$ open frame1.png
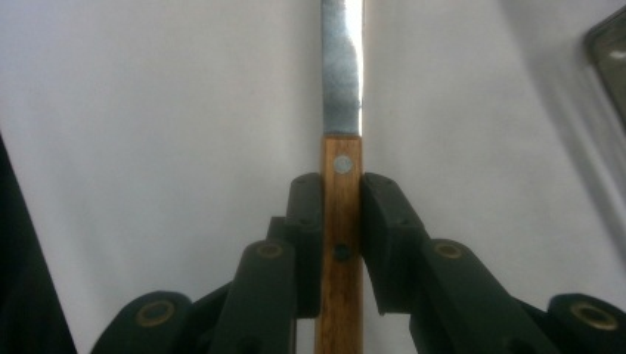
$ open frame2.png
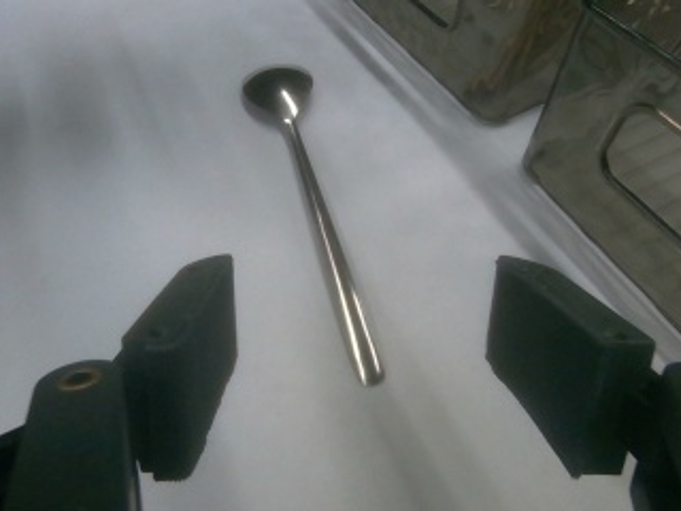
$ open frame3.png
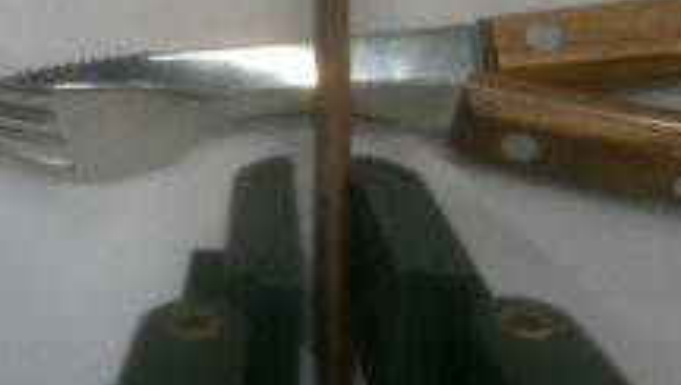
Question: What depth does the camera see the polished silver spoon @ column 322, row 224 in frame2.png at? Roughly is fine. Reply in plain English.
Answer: It's 20 cm away.

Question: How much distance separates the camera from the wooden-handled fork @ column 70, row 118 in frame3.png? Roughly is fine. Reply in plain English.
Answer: I'd estimate 12 cm.

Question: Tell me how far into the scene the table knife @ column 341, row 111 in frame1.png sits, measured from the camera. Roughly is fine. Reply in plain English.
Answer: 10 cm from the camera.

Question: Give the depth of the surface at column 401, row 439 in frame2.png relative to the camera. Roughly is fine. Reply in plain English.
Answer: It's about 15 cm away.

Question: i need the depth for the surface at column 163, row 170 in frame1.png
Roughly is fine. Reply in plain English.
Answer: I'd estimate 13 cm.

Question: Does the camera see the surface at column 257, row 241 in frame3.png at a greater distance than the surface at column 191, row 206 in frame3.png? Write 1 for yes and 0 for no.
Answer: 0

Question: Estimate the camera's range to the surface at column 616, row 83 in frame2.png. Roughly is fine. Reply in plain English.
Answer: 15 cm.

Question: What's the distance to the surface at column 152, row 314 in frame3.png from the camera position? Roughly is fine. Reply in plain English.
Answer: I'd say 7 cm.

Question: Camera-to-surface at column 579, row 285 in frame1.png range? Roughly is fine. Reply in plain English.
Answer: Its depth is about 13 cm.

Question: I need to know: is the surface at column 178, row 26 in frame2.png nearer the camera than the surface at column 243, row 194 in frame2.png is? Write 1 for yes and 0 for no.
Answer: 0

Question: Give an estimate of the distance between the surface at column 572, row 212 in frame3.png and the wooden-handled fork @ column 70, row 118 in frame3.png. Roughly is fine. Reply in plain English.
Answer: The distance is about 9 cm.

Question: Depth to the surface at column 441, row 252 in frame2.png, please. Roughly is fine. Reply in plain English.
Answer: It's roughly 19 cm from the lens.

